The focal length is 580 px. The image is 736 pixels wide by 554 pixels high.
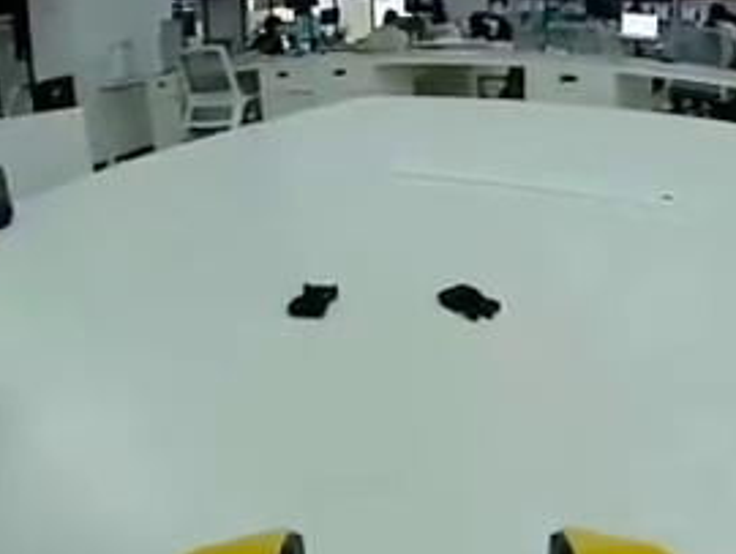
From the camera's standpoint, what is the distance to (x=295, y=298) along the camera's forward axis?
315 millimetres

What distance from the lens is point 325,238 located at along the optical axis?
1.350 ft

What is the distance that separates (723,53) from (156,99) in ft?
13.527

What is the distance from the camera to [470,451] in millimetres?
199

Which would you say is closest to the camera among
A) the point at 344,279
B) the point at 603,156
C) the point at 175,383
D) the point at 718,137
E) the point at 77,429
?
the point at 77,429

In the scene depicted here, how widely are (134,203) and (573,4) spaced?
213.48 inches

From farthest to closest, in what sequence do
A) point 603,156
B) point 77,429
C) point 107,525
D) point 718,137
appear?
point 718,137
point 603,156
point 77,429
point 107,525

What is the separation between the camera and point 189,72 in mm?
3313

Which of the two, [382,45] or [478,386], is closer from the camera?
[478,386]

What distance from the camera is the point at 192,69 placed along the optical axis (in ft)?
10.807

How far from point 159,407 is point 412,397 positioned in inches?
4.40

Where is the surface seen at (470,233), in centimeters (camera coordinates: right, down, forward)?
(7.2, -3.1, 40.0)

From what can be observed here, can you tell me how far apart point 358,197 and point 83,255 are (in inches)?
9.50

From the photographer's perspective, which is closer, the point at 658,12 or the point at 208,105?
the point at 208,105

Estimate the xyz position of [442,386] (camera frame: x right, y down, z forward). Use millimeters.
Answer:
(31, 46, 239)

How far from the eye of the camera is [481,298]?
29.9 centimetres

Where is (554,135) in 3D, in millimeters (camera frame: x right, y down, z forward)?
(240, -187, 704)

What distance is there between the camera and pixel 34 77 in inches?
181.99

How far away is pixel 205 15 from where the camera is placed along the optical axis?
5.613m

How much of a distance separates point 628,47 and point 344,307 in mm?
5080

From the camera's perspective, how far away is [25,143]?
6.076 feet

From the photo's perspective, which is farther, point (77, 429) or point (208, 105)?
point (208, 105)

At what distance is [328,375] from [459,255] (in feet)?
0.483
